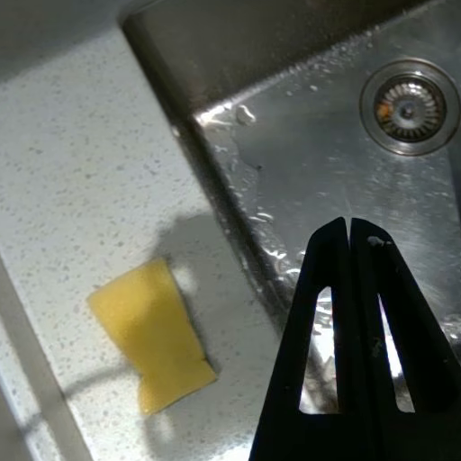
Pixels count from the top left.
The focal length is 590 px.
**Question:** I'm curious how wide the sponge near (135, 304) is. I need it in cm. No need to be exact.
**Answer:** 5

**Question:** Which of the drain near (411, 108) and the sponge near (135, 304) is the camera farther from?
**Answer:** drain

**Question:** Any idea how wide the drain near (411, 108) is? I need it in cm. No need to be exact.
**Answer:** 12

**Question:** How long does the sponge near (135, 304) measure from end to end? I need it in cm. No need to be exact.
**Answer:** 9

